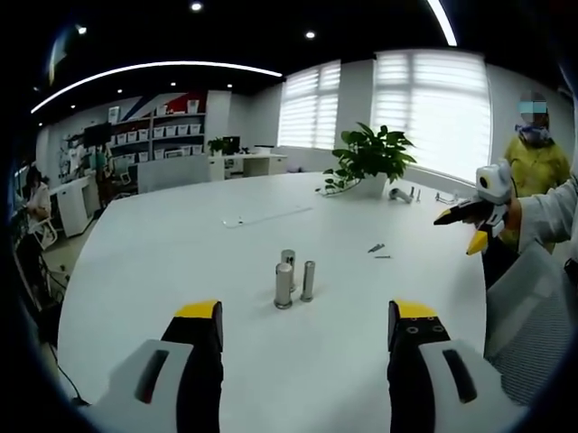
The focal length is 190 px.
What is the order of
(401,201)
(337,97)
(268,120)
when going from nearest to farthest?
(401,201), (337,97), (268,120)

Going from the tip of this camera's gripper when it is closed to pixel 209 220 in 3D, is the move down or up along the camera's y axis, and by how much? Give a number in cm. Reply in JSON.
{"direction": "up", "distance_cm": 5.6}

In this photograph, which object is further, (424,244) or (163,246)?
(424,244)

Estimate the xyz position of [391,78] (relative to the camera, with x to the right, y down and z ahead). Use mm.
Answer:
(1259, -1996, 1929)

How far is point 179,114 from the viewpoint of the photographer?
350.6cm

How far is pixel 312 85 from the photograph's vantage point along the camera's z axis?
10.120 feet

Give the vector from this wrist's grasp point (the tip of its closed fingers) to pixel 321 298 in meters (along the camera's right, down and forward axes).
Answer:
(0.025, 0.056, 0.145)

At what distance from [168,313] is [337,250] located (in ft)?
1.098

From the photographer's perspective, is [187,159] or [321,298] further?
[187,159]

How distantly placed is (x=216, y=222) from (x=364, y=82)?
9.791 feet

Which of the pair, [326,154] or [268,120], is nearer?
[326,154]

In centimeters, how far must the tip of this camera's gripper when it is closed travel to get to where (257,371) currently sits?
11.2

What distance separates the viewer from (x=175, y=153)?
11.868 feet

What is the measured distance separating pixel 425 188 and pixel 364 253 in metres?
1.532

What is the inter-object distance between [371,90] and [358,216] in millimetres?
2607

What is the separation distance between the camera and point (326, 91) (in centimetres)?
288.7

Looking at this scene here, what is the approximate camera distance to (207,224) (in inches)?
17.86

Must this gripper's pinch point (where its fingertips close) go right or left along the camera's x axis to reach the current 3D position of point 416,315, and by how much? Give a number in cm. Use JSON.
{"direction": "right", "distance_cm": 5.8}

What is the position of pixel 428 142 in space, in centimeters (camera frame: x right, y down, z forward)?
(155.6, -96.0, 183.6)

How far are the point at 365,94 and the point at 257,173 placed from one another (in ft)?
7.793

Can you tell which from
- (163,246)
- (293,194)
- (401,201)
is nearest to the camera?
(163,246)

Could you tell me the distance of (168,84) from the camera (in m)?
3.097

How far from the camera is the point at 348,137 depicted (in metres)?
0.857

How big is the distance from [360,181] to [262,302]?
0.764 m

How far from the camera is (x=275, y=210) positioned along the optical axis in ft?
1.942

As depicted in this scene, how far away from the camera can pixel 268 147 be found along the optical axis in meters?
3.747

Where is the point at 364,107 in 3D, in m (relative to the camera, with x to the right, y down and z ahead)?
(0.919, -1.666, 2.375)
